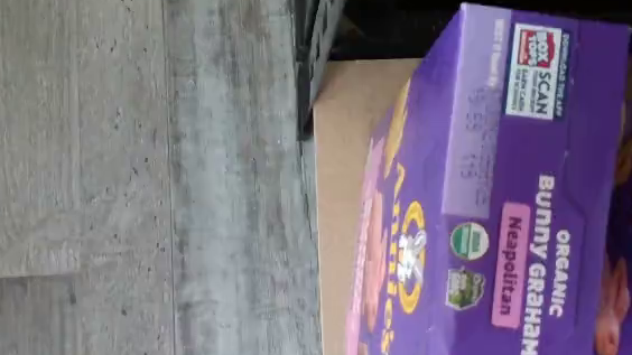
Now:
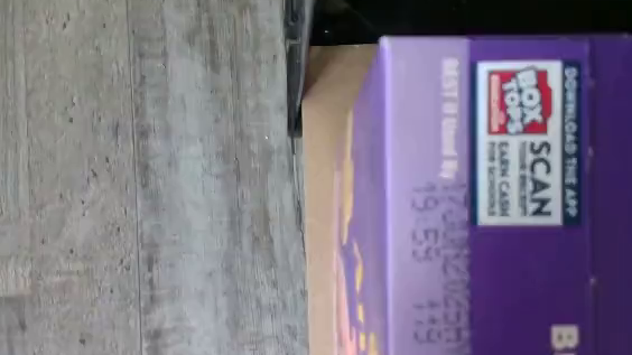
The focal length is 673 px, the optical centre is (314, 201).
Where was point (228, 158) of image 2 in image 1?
[246, 158]
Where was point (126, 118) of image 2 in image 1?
[162, 125]
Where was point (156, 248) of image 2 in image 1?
[187, 233]
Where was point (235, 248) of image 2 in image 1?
[253, 233]
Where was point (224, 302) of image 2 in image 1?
[244, 279]
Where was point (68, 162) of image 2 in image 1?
[114, 162]
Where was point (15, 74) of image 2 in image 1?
[69, 88]
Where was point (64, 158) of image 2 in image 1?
[110, 158]
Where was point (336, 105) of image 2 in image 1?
[341, 108]
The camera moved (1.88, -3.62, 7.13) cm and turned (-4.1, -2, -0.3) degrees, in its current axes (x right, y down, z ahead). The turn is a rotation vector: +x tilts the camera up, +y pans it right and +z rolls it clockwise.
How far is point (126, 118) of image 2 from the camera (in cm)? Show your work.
Match in image 1: (162, 125)
Lens distortion: small
Without the rotation = (162, 125) rotated by (4.1, 2, 0.3) degrees = (186, 76)
Parallax in x = 186 - 126 = 60 px
Pixels from centre = 186 - 314 = -128 px
Depth = (focal length × move right - pixels from centre × move ahead) / parallax = (673 × 1.88 - (-128) × 7.13) / 60 = (1265.24 - (-912.64)) / 60 = 2177.88 / 60 = 36.3 cm
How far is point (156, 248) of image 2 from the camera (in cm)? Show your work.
Match in image 1: (187, 233)
Lens distortion: small
Without the rotation = (187, 233) rotated by (4.1, 2, 0.3) degrees = (211, 184)
Parallax in y = 184 - 248 = -64 px
Pixels from centre = 184 - 201 = -17 px
Depth = (focal length × move down - pixels from centre × move ahead) / parallax = (673 × (-3.62) - (-17) × 7.13) / (-64) = (-2436.26 - (-121.21)) / (-64) = -2315.05 / (-64) = 36.2 cm
